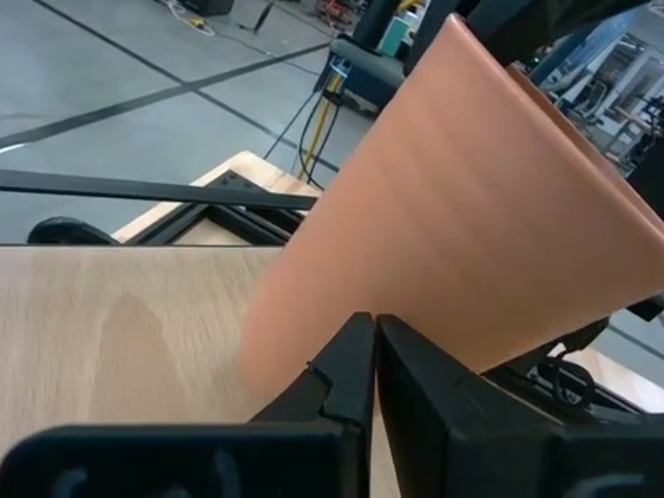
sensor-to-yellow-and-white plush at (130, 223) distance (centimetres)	can't see any yellow-and-white plush
foreground pick, the spot at pixel (311, 394) vs the orange-brown cup at (469, 241)	spot at pixel (311, 394)
